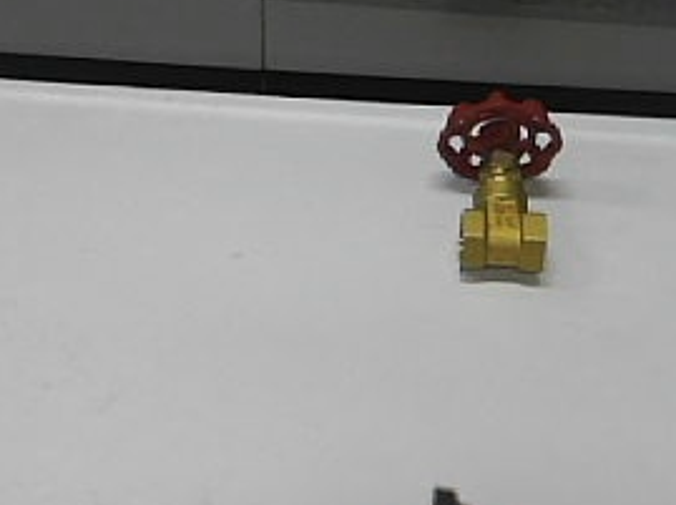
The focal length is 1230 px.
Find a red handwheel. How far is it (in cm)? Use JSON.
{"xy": [501, 124], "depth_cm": 51.1}
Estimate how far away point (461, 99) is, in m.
0.58
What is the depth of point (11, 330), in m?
0.46
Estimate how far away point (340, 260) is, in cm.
49.8
